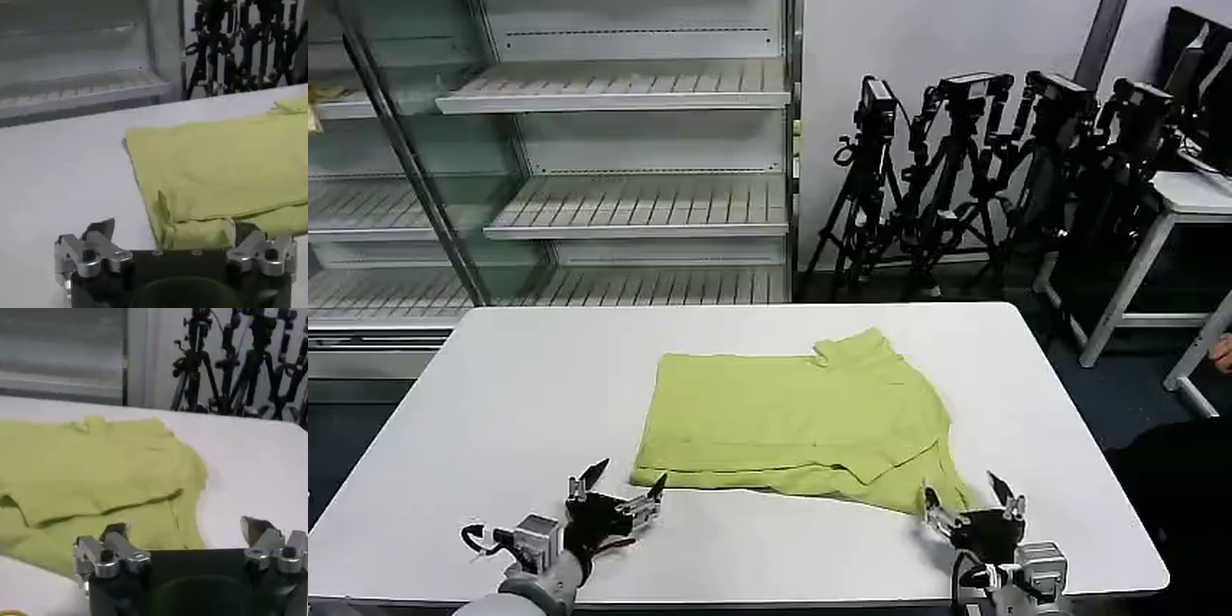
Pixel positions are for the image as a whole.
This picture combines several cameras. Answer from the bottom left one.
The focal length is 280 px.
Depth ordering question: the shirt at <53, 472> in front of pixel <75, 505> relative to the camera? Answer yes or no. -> no
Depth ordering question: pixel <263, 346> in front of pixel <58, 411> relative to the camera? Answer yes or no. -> no
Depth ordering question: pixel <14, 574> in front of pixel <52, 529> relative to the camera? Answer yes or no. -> yes
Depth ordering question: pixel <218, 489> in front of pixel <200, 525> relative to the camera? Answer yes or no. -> no
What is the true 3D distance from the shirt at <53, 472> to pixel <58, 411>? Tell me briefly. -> About 26.9 cm apart.
